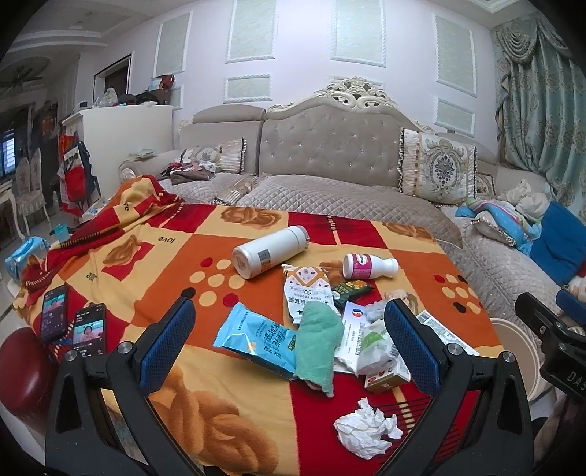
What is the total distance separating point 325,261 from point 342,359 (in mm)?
253

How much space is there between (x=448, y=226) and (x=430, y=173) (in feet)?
1.539

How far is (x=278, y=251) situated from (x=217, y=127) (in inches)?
70.41

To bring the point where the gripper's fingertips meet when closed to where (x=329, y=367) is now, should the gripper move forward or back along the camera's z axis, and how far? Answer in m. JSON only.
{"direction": "forward", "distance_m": 0.093}

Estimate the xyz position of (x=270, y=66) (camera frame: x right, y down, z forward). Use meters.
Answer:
(-0.175, -1.541, 1.582)

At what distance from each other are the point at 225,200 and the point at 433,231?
120.9cm

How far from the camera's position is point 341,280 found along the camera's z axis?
0.426 metres

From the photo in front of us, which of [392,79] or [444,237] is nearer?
[444,237]

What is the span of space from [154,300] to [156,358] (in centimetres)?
33.5

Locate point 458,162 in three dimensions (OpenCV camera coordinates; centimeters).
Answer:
(126.6, -57.5, 127.7)

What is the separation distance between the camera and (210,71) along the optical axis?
1.655m

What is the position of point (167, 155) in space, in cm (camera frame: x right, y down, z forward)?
(-107.9, -73.8, 168.2)

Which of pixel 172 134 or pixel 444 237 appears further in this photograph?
pixel 172 134

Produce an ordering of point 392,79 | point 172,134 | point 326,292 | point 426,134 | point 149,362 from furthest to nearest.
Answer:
1. point 172,134
2. point 392,79
3. point 426,134
4. point 326,292
5. point 149,362

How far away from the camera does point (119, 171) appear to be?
1334mm

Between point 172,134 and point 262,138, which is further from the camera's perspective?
point 172,134

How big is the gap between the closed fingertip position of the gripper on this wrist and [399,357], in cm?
17.0

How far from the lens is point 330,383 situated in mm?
211

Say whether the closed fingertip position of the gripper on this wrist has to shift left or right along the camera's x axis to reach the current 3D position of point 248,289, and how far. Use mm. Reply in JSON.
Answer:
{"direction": "left", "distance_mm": 73}

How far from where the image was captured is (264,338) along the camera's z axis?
24.5 cm

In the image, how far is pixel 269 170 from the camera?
176.3 cm

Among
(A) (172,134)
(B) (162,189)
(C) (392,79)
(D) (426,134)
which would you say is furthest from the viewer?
(A) (172,134)

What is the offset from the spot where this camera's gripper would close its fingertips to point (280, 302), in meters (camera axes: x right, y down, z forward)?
(-0.016, 0.071, 0.237)

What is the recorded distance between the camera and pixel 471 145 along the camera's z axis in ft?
4.128

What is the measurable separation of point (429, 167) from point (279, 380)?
64.74 inches

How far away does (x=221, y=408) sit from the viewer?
0.193 meters

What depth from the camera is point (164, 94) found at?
166.2 centimetres
